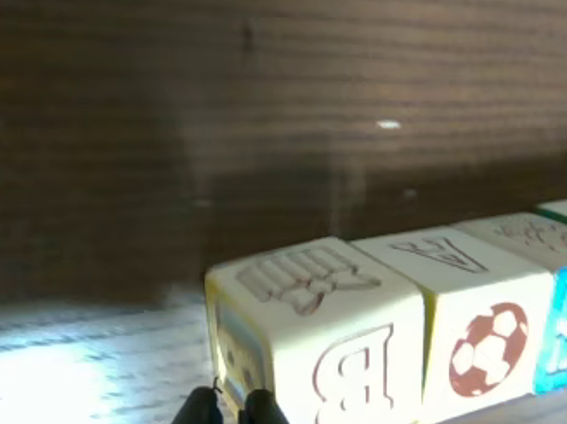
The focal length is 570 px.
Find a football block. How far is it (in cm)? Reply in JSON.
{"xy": [488, 288], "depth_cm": 10.5}
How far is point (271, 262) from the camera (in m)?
0.112
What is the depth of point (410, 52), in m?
0.120
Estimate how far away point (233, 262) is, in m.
0.114
